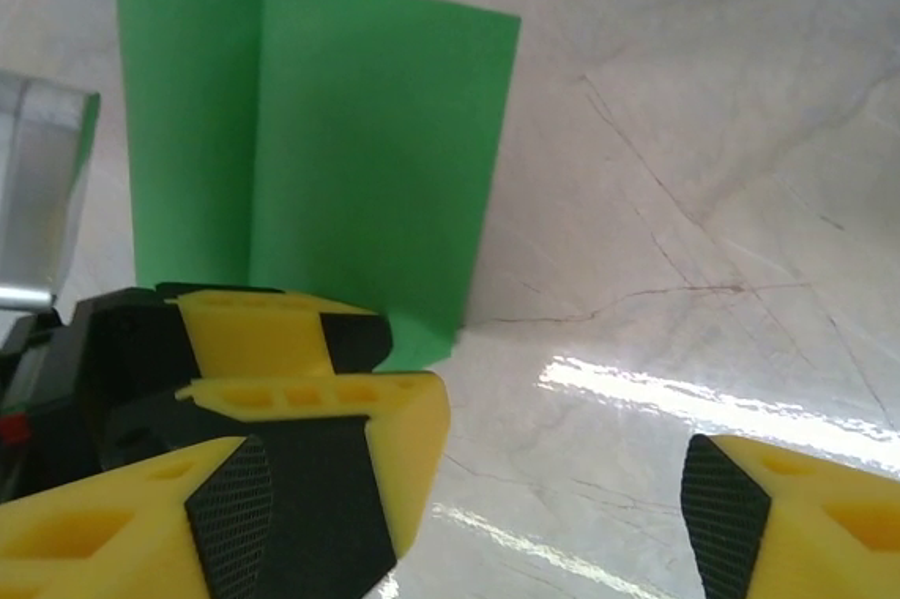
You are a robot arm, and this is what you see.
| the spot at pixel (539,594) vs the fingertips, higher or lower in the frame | lower |
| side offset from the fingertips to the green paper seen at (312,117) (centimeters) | 5.1 to the left |
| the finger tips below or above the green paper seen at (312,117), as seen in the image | below |
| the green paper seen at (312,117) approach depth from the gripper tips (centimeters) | 12.6 |
